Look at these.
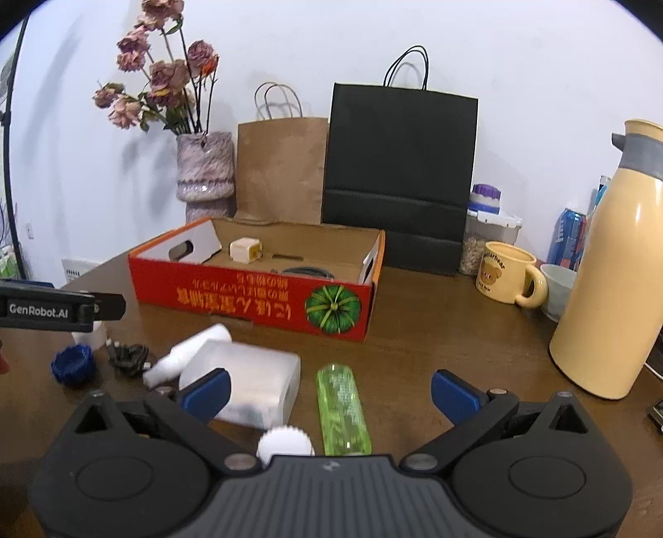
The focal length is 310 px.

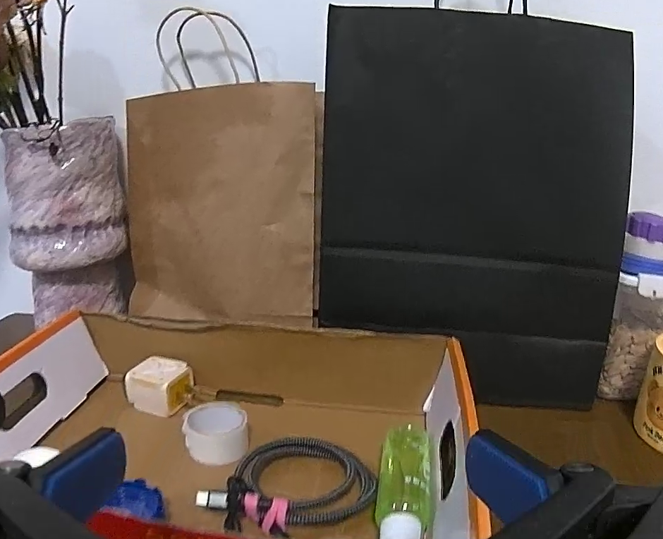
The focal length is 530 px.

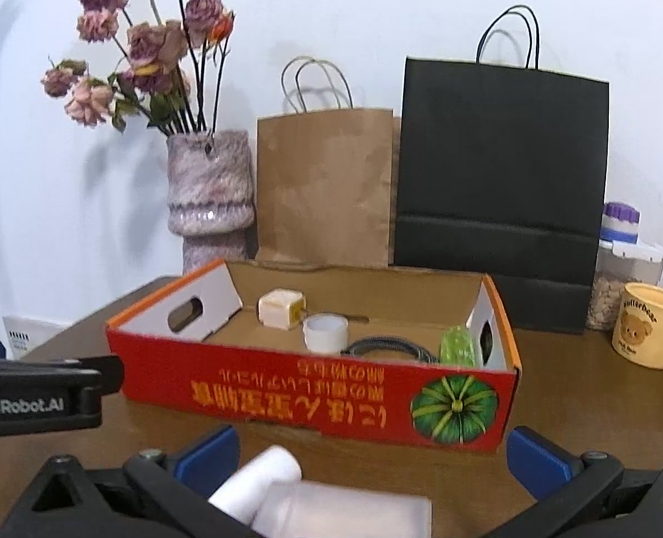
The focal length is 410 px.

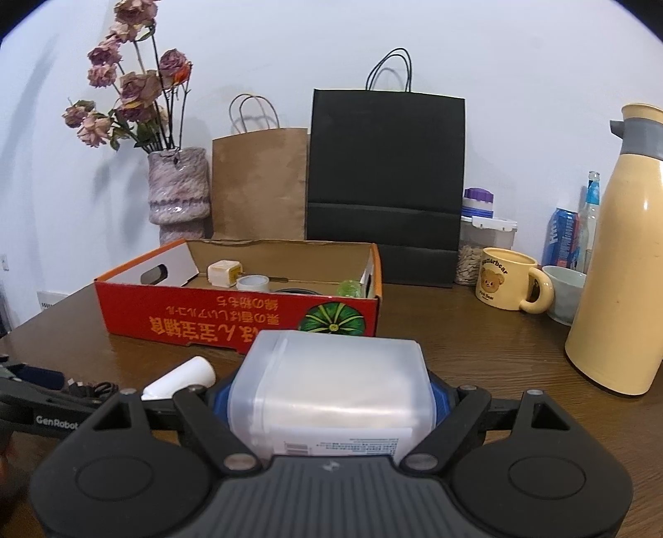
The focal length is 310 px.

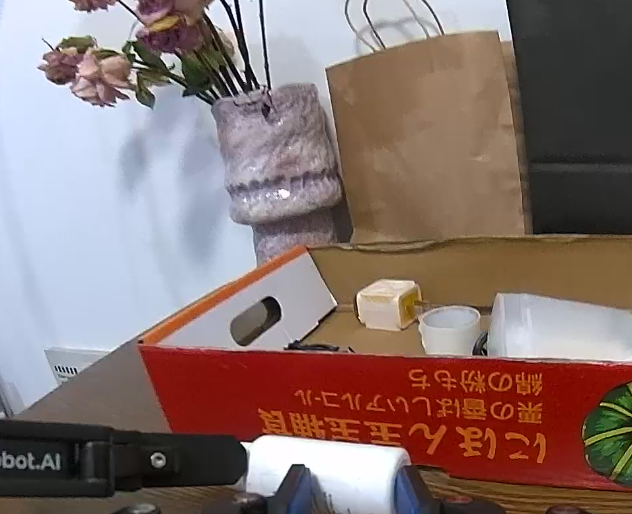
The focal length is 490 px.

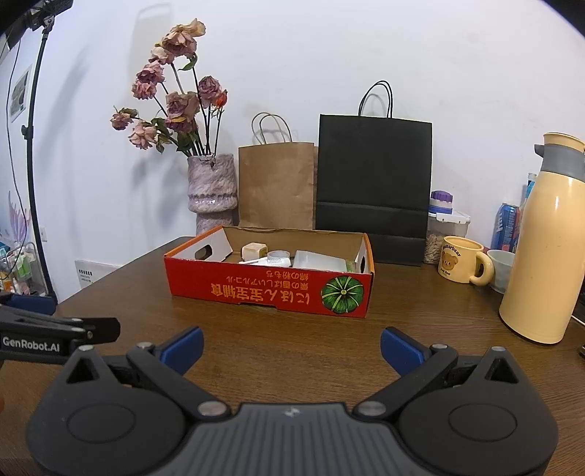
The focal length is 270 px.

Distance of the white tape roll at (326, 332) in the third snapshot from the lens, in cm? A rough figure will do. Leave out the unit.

40

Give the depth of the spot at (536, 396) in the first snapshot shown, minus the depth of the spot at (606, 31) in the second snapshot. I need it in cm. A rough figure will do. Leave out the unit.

-9

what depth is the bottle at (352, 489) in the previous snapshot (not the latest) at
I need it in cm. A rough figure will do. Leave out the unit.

13

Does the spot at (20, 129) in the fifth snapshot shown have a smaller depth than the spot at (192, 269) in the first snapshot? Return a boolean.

false

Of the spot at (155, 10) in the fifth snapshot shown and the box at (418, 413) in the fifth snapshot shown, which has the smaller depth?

box at (418, 413) in the fifth snapshot shown

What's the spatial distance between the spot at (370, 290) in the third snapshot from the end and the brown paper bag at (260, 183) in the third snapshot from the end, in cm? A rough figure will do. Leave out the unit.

35

